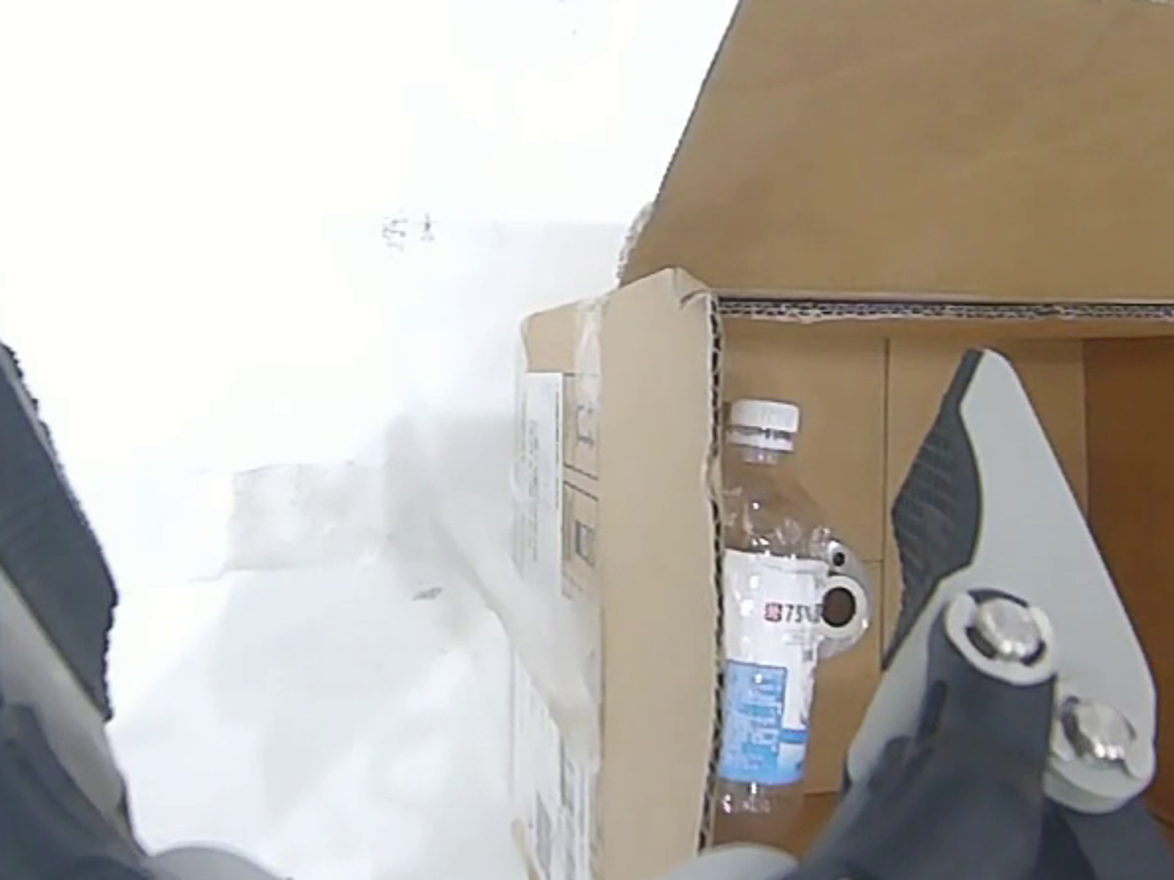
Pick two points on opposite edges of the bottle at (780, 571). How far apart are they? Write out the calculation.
True span ≈ 17.5 cm
Endpoints: (778, 818), (783, 404)
Span in the image = √((783 - 778)² + (818 - 404)²) = 414 px
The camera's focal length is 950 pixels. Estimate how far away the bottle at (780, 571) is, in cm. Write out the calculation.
Distance = focal length · true span / span in the image = 950 · 17.5 / 414 = 40.2 cm
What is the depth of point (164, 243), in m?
0.424
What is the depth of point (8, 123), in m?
0.415
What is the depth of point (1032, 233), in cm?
27.1
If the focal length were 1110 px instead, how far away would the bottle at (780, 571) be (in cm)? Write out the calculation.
Distance = focal length · true span / span in the image = 1110 · 17.5 / 414 = 46.9 cm
